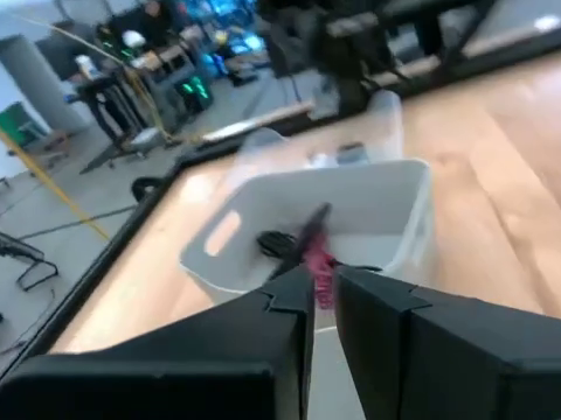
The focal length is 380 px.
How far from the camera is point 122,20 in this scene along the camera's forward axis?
4342 mm

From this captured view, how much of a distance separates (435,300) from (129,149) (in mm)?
5083

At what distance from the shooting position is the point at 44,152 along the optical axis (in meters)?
4.976

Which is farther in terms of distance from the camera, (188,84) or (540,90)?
(188,84)

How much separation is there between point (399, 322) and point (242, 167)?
0.444 meters

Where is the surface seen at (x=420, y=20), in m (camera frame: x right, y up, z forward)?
(0.384, 0.522, 1.035)

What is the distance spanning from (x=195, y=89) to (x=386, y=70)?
180.48 inches

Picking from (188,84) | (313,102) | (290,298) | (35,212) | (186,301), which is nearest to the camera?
(290,298)

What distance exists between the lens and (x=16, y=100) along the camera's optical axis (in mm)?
4744

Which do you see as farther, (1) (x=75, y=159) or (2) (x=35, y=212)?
(1) (x=75, y=159)

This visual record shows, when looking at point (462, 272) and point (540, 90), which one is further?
point (540, 90)

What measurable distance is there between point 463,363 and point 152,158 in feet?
15.177

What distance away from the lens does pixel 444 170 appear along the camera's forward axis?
1.431 ft

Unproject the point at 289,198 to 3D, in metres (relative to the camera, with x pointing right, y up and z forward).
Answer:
(0.009, 0.012, 0.397)

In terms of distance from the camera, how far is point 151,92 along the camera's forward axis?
15.377ft

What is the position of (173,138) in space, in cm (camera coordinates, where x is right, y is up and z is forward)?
(-129.2, 86.8, 459.1)

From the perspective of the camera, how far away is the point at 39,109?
4.919 m

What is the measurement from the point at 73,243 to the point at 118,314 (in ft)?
10.820

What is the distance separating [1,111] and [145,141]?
1.837m

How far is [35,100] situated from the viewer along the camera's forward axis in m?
4.876

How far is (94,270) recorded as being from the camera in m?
0.566

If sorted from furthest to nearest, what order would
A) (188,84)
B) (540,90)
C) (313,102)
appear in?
1. (188,84)
2. (313,102)
3. (540,90)

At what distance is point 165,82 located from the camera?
186.33 inches
